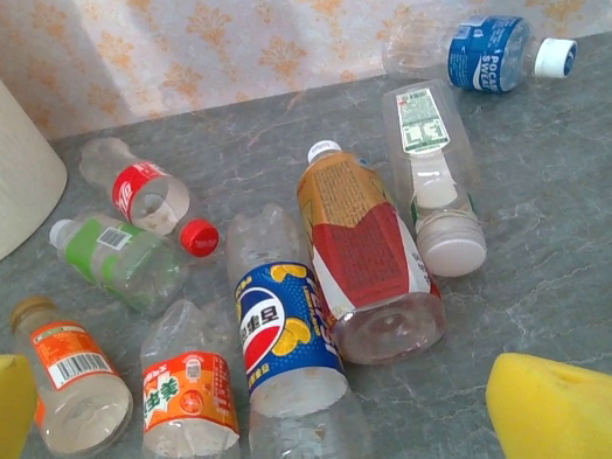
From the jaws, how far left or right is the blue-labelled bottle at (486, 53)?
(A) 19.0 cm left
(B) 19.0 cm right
(B)
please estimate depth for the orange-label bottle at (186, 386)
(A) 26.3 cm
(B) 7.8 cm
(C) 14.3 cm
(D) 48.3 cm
(A)
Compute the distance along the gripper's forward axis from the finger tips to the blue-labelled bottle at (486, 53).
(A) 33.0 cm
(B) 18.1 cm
(A)
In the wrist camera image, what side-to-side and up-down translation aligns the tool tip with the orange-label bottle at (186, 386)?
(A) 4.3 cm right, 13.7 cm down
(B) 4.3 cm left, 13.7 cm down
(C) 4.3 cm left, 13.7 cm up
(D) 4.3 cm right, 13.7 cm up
(B)
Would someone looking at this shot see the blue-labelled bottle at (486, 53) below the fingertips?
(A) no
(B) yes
(A)
